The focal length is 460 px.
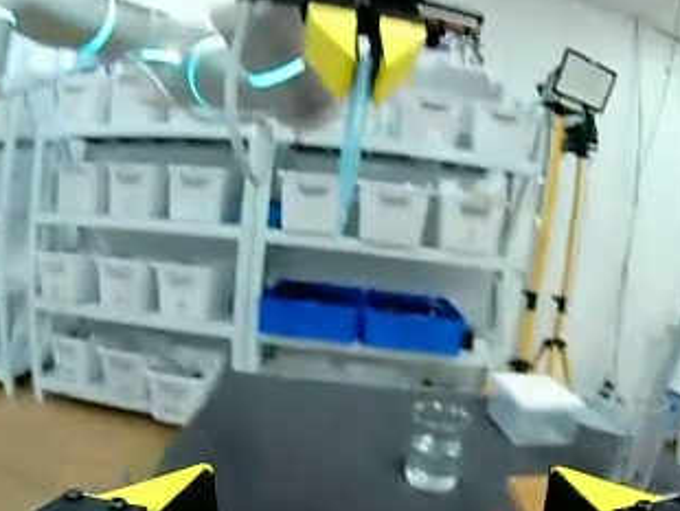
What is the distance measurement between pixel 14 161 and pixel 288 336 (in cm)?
186.7

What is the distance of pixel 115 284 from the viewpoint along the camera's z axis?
77.06 inches

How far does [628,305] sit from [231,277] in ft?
7.342

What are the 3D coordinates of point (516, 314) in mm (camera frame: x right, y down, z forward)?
(922, 299, 2289)

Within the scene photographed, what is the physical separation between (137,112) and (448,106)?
4.530 feet

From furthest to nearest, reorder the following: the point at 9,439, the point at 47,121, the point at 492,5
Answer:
the point at 492,5
the point at 47,121
the point at 9,439

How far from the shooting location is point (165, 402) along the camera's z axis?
1829 mm

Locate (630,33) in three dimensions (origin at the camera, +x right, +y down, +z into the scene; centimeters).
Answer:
(177.7, -148.4, 227.8)

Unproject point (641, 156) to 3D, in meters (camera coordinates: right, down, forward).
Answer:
(1.776, -0.649, 2.311)

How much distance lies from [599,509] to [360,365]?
2187 millimetres

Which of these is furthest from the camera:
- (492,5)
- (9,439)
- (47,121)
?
(492,5)

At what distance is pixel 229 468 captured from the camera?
1.503 ft

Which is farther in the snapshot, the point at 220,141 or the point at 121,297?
the point at 220,141

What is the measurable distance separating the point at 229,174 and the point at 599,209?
6.511 feet

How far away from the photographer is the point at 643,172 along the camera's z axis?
2.326 m

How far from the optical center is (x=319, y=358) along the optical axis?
7.346 feet

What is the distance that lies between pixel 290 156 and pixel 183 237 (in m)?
0.719

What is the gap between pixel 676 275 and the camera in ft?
7.685

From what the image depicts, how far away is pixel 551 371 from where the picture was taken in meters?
1.965

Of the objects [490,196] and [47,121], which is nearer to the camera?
[490,196]

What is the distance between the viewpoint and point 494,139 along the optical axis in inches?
72.73

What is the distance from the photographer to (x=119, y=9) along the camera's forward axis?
525mm

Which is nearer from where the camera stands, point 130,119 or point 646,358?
point 130,119
